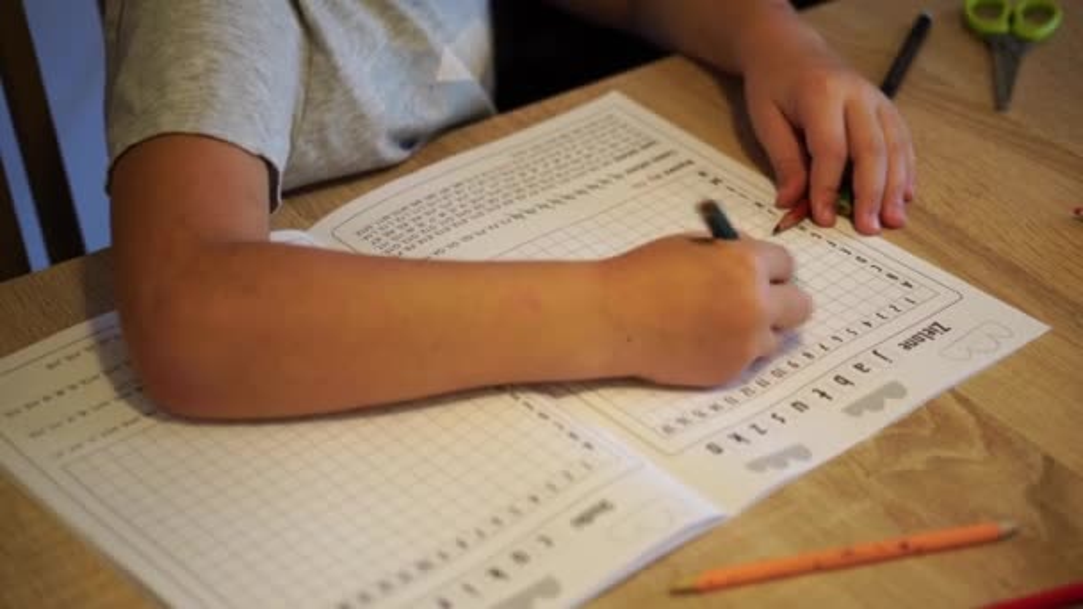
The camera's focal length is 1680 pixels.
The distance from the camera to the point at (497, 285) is 76.5 centimeters.
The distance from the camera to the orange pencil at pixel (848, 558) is 70.0 centimeters.
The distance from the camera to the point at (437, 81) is 99.9 centimeters.
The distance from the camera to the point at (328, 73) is 92.3 centimeters.
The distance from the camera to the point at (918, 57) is 104.3 centimeters.
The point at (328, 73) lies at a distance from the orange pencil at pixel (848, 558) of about 40.4 centimeters.
